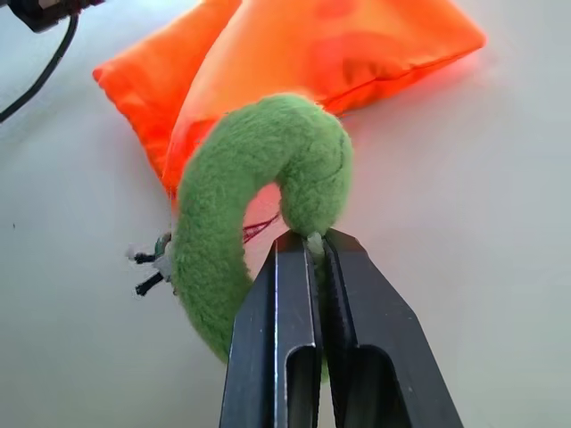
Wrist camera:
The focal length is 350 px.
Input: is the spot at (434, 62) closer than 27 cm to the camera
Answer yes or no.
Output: yes
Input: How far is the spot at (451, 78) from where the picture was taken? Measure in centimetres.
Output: 17.6
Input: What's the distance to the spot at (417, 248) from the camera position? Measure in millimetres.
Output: 142
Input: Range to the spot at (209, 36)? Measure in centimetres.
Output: 19.7
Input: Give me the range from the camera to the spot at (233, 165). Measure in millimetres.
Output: 86
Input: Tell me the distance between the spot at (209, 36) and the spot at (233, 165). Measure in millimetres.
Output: 144
